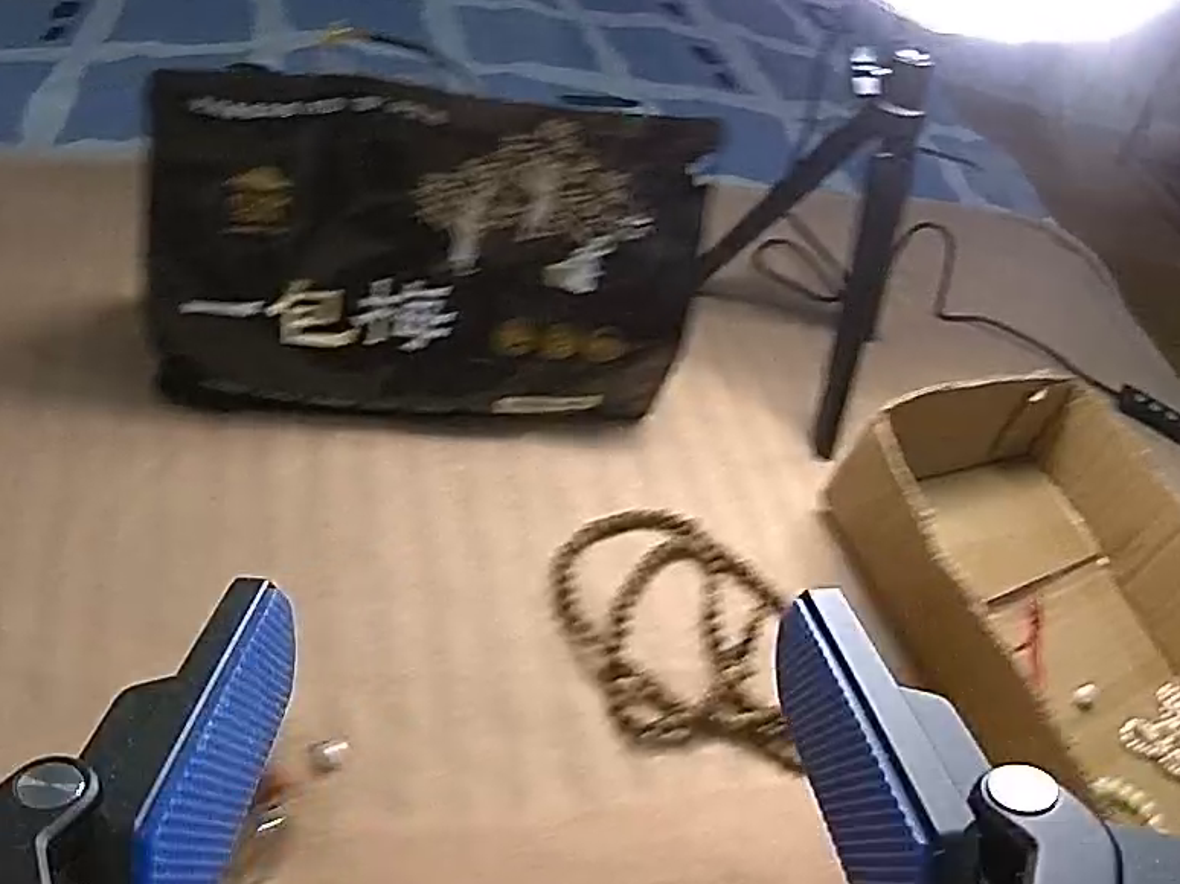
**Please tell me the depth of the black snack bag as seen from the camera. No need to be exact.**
Roughly 380 mm.

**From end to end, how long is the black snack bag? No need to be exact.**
close to 231 mm

